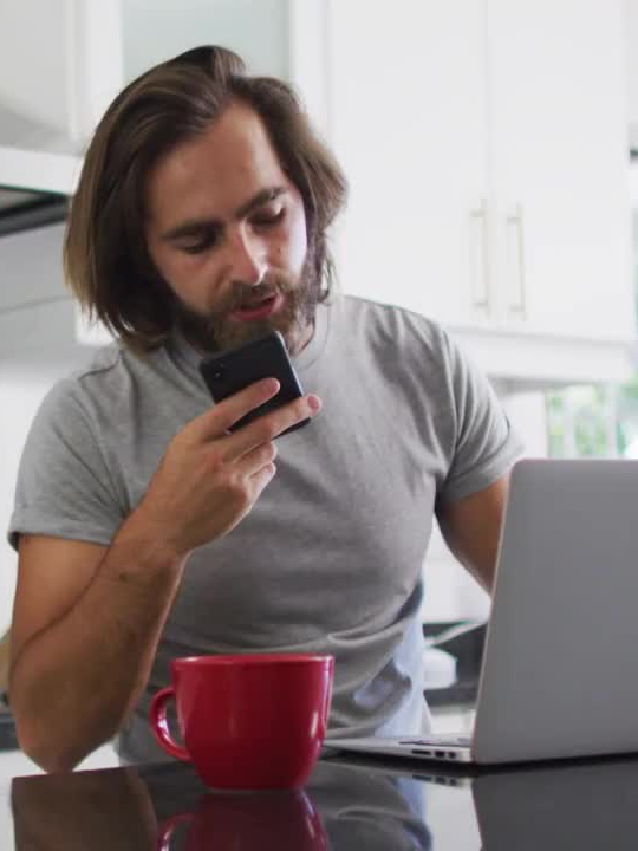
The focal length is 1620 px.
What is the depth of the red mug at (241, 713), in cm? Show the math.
Endpoints: (148, 719), (328, 719)
Physical size ≈ 10.8 cm
Size in the image = 328 − 148 = 180 px
Depth = focal length × physical size / size in the image = 1620 × 10.8 / 180 = 97.2 cm
